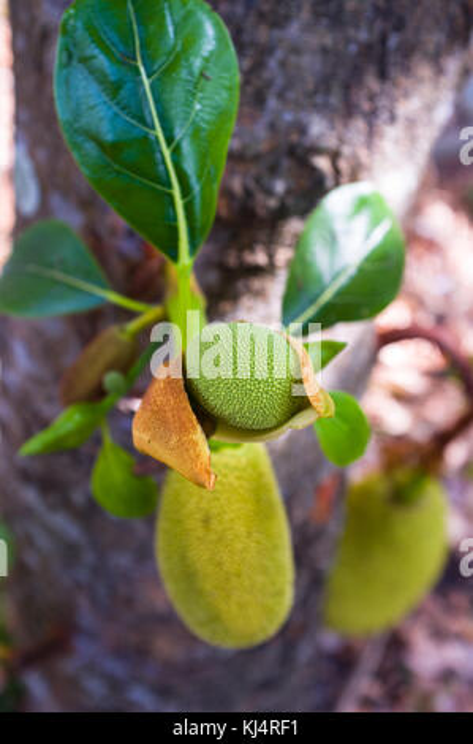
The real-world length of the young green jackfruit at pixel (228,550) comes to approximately 9 cm.
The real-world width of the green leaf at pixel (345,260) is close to 6 cm.
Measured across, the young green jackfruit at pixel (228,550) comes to 6 cm.
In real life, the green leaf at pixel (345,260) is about 8 cm long.
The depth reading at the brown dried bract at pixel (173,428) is 38 cm.
